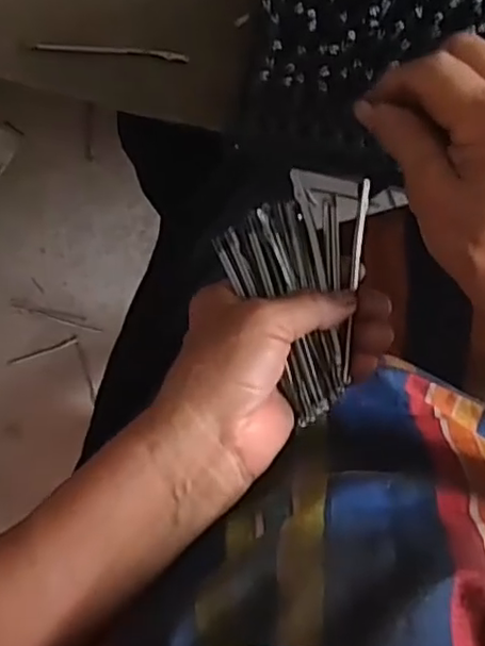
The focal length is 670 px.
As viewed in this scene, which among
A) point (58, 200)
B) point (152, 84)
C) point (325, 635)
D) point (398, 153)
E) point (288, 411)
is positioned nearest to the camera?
point (325, 635)

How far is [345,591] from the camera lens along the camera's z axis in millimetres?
264

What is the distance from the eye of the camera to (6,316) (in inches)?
37.45

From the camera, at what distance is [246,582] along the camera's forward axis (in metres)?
0.274

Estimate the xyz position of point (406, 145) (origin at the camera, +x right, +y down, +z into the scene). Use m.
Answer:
(0.071, -0.078, 0.290)

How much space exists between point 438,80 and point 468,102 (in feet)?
0.057

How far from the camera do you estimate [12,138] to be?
0.928 metres

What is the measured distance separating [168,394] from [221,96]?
0.762 ft

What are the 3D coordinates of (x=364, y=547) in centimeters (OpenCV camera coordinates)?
(5.0, 9.2, 27.7)

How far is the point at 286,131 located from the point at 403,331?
20.9 centimetres

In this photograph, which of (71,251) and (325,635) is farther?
(71,251)

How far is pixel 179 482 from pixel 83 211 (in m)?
0.713

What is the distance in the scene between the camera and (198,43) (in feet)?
1.446

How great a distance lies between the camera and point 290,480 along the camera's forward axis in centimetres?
32.4

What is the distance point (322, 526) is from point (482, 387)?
22.8 centimetres

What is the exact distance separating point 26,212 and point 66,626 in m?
0.741

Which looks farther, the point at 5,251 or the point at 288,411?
the point at 5,251

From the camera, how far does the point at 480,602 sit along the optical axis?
0.254 m

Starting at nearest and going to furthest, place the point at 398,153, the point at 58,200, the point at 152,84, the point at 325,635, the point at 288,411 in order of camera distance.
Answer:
the point at 325,635 < the point at 398,153 < the point at 288,411 < the point at 152,84 < the point at 58,200

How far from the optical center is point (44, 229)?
0.942 metres

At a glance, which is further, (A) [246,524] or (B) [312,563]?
(A) [246,524]

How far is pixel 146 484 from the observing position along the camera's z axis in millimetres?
294

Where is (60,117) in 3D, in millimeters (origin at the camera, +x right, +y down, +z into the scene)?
(-252, -285, 921)
